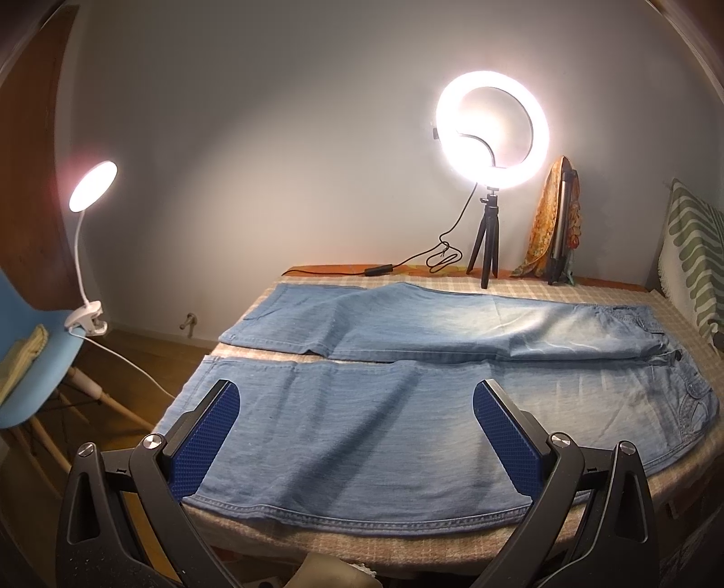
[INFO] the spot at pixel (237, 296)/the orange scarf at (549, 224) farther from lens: the spot at pixel (237, 296)
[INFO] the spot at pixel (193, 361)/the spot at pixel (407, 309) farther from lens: the spot at pixel (193, 361)
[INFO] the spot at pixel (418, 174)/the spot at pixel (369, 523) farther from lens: the spot at pixel (418, 174)
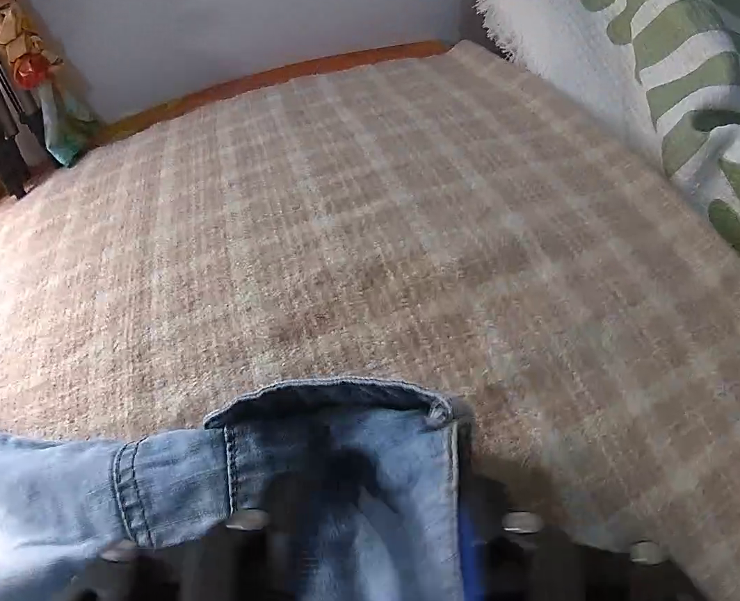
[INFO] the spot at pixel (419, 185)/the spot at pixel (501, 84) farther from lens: the spot at pixel (501, 84)
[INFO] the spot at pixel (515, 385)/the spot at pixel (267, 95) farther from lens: the spot at pixel (267, 95)
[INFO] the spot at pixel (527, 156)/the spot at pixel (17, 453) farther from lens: the spot at pixel (527, 156)
